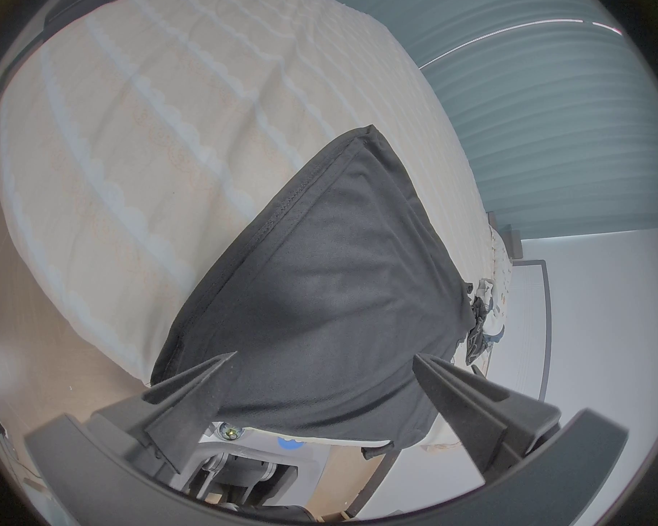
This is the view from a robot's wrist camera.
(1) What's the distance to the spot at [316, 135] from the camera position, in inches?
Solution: about 7.6 in
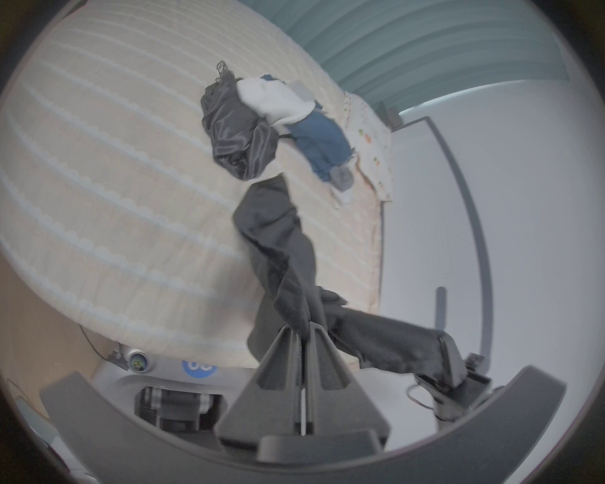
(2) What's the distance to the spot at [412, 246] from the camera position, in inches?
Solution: about 23.8 in
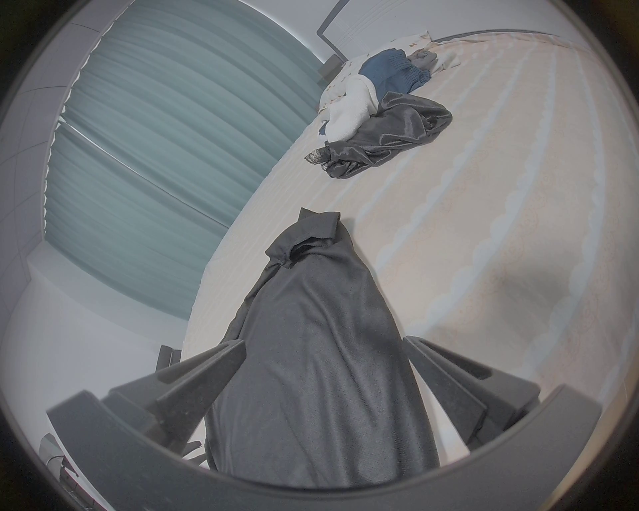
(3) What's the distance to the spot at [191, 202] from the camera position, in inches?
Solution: about 51.6 in
